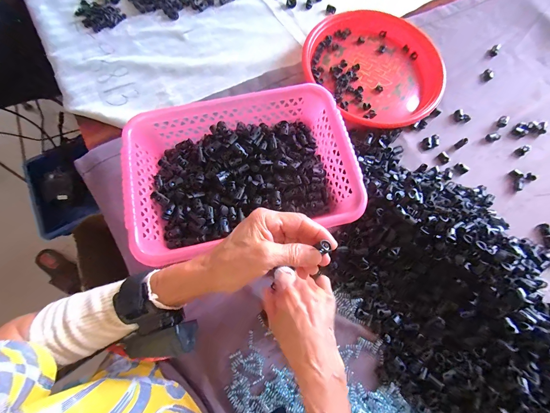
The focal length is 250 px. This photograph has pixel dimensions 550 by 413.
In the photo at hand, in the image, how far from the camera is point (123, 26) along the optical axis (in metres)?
0.50

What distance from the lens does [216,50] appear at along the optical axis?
49.0 cm

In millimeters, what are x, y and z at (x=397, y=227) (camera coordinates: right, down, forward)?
(171, 29, 345)

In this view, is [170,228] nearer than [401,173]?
Yes

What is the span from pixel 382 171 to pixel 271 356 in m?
0.32

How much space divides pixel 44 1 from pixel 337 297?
0.81 metres

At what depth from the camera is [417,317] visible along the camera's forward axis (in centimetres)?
33.5

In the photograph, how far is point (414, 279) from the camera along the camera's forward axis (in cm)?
34.3

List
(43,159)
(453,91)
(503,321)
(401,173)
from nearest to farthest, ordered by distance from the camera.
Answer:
(503,321), (401,173), (453,91), (43,159)

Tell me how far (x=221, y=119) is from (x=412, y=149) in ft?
1.08

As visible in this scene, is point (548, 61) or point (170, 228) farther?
point (548, 61)

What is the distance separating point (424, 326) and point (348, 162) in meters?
0.24

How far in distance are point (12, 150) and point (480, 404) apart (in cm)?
130.9

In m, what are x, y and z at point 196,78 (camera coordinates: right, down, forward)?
(-0.148, -0.243, 0.470)

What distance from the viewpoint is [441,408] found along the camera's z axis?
0.30m

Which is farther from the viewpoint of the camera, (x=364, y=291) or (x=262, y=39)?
(x=262, y=39)

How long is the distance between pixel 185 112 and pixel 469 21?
61.6 cm

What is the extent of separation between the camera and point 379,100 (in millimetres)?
449

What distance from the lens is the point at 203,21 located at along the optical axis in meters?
0.51

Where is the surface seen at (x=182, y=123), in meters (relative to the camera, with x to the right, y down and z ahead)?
(-0.142, -0.126, 0.379)

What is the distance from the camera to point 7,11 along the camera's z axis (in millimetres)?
533

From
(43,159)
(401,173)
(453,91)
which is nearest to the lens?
(401,173)

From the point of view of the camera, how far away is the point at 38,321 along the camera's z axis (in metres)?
0.24
